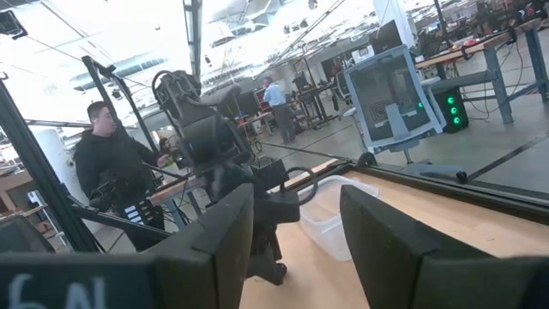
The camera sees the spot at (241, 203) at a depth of 0.09 meters.
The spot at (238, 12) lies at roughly 5.00 meters from the camera.
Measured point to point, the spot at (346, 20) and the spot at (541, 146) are 3.67 meters apart.
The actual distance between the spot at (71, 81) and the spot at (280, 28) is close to 3.61 meters.
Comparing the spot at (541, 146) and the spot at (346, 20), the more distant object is the spot at (346, 20).
